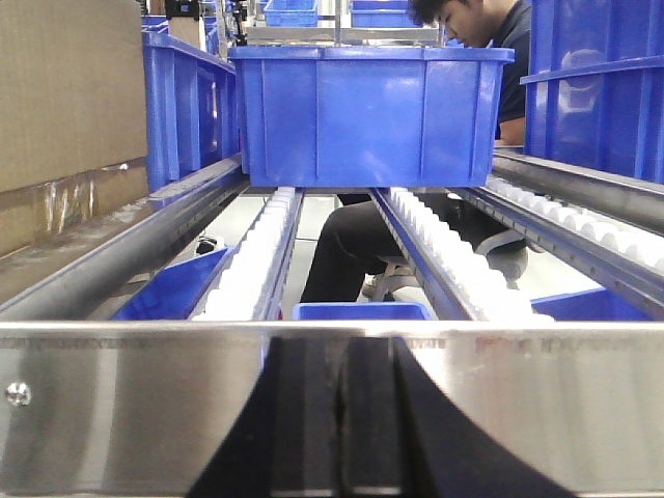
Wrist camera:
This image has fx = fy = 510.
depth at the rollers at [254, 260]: 36.2 centimetres.
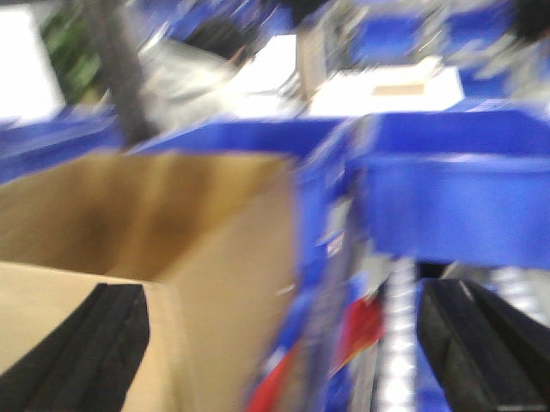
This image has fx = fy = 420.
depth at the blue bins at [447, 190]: 62.8 centimetres.
